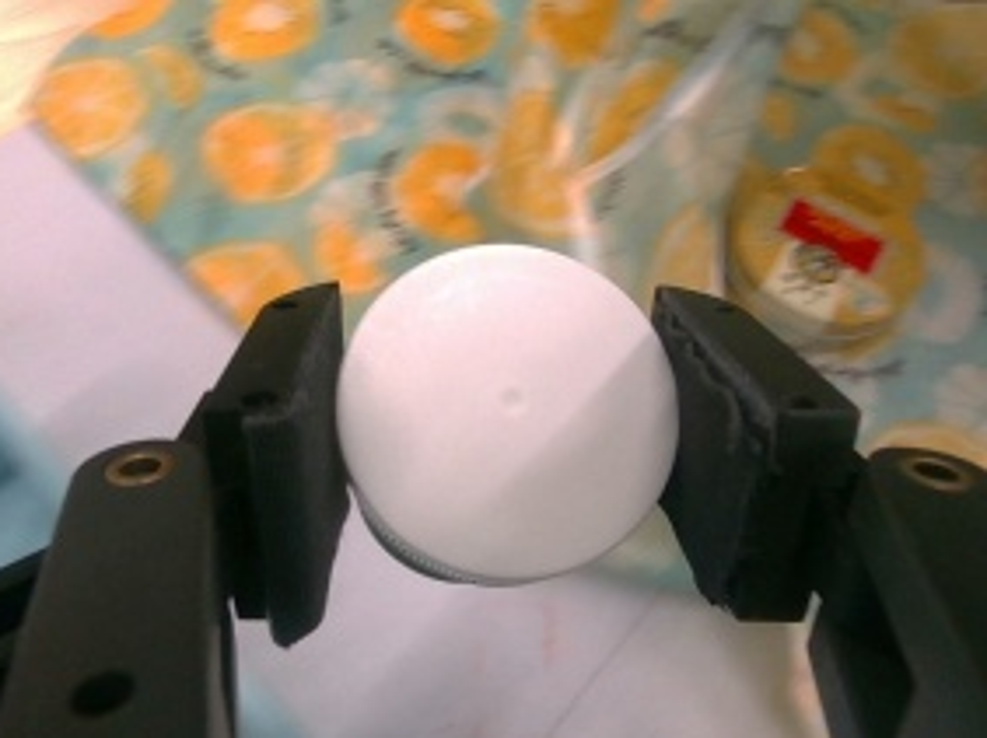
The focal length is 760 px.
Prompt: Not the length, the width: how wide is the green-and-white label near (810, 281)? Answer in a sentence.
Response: The green-and-white label near (810, 281) has a width of 3.8 cm.

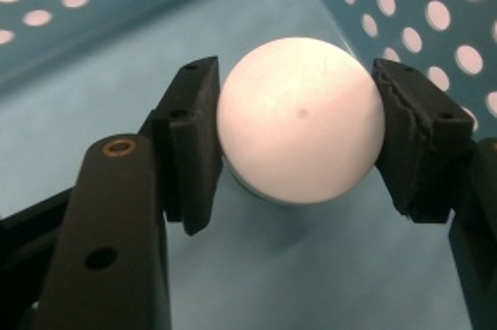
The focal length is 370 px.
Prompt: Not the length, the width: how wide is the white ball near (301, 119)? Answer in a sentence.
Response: The white ball near (301, 119) has a width of 3.9 cm.

